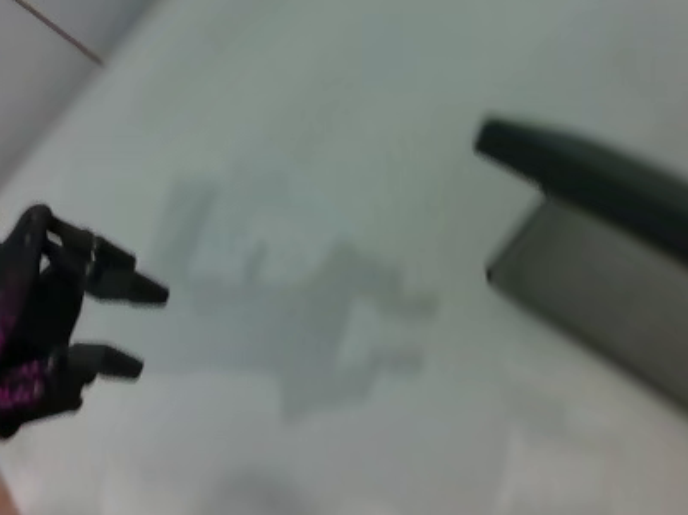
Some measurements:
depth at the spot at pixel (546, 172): 15.3 inches
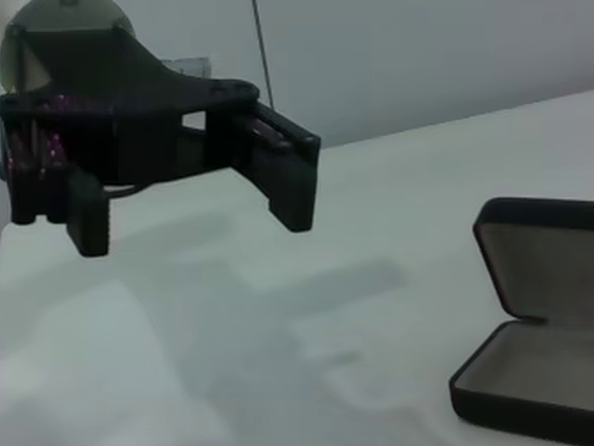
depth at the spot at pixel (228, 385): 19.0 inches
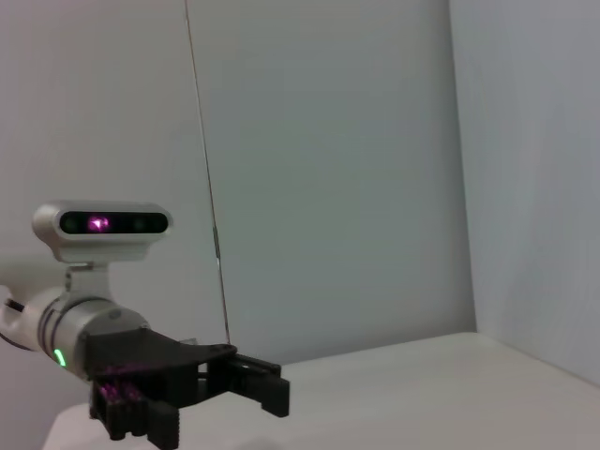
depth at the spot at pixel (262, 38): 29.2 inches
